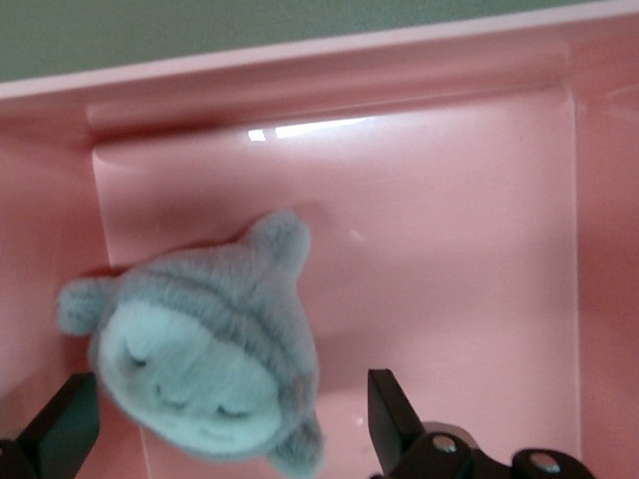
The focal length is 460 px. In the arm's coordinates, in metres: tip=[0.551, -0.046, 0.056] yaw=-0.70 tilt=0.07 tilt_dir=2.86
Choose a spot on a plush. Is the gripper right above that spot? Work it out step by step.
Plush: pixel (202, 366)
Where the gripper would land: (232, 378)
Error right in the picture ≈ -0.007 m
Error up in the picture ≈ 0.014 m
Picture right, in the arm's axes = (cos(yaw), sin(yaw)) = (cos(-0.70), sin(-0.70)) = (0.765, -0.644)
Picture up, in the arm's axes = (-sin(yaw), cos(yaw)) = (0.644, 0.765)
Move = error right × picture right + error up × picture up = -0.007 × (0.765, -0.644) + 0.014 × (0.644, 0.765) = (0.004, 0.015) m
Goal = tip + move = (0.551, -0.046) + (0.004, 0.015) = (0.555, -0.031) m
Distance to move = √(0.004² + 0.015²) = 0.016 m
Lined up (within 0.02 m)? 0.016 < 0.02, so yes
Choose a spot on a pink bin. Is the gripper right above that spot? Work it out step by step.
Pink bin: pixel (238, 58)
Where the gripper would land: (232, 378)
Error right in the picture ≈ 0.009 m
Error up in the picture ≈ 0.103 m
Picture right, in the arm's axes = (cos(yaw), sin(yaw)) = (cos(-0.70), sin(-0.70)) = (0.765, -0.644)
Picture up, in the arm's axes = (-sin(yaw), cos(yaw)) = (0.644, 0.765)
Move = error right × picture right + error up × picture up = 0.009 × (0.765, -0.644) + 0.103 × (0.644, 0.765) = (0.073, 0.073) m
Goal = tip + move = (0.551, -0.046) + (0.073, 0.073) = (0.624, 0.027) m
Distance to move = √(0.073² + 0.073²) = 0.103 m
Lined up (within 0.02 m)? 0.103 ≥ 0.02, so no
